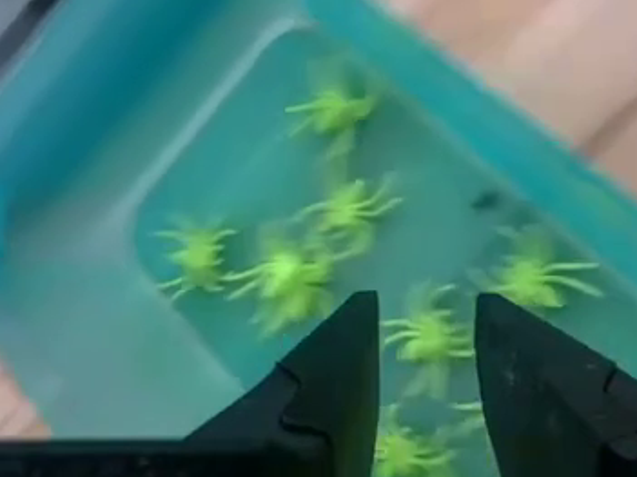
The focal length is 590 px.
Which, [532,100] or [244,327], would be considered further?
[244,327]

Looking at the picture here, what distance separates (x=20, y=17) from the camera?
1518 millimetres

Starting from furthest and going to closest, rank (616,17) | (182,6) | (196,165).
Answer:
(196,165), (182,6), (616,17)

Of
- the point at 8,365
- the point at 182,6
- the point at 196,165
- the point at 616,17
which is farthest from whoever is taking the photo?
the point at 8,365

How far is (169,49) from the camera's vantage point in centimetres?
20.0

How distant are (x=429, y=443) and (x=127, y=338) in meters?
0.111

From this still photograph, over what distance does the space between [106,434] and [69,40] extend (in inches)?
5.31

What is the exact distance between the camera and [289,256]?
0.195m

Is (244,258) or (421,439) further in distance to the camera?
(244,258)

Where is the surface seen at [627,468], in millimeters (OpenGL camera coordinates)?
(29, -22, -53)

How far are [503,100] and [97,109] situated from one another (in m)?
0.129

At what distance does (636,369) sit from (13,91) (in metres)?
0.187

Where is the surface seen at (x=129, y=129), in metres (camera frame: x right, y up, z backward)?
(-0.066, 0.039, -0.213)

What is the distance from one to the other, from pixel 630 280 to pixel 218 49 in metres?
0.155

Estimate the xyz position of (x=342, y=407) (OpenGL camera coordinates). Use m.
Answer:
(0.003, -0.019, -0.066)

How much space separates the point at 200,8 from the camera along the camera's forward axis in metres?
0.194

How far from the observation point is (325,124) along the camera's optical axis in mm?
195

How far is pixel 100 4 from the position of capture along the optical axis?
0.539 feet

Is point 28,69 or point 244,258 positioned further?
point 244,258

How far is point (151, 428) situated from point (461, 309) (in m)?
0.115

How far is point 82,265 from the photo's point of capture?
0.731 ft

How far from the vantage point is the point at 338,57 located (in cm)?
19.7

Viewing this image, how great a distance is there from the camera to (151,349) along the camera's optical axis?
0.696ft
